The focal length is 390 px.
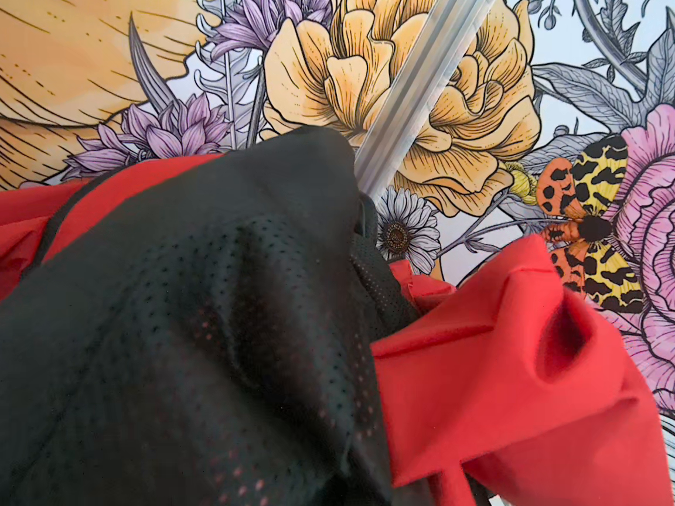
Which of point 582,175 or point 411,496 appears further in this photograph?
point 582,175

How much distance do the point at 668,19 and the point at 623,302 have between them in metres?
0.234

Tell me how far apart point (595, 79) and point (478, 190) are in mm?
150

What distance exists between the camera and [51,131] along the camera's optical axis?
0.943 feet

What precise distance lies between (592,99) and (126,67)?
1.264ft

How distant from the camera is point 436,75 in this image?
1.407 feet

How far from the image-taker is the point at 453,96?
435 mm

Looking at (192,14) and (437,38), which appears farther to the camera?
(437,38)

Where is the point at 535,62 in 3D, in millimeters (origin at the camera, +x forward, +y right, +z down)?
(370, 201, -181)

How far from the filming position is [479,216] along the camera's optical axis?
0.432 m

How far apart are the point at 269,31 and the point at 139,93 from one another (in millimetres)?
107

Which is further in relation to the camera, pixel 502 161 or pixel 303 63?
pixel 502 161

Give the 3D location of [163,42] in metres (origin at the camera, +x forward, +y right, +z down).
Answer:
(0.286, -0.117, -0.137)

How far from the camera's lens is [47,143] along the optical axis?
0.291m

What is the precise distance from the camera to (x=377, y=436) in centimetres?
7.1

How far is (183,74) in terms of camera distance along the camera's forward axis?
310mm

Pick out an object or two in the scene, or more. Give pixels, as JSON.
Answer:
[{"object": "black mesh garment", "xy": [146, 354]}]

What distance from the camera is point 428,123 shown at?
0.464 meters
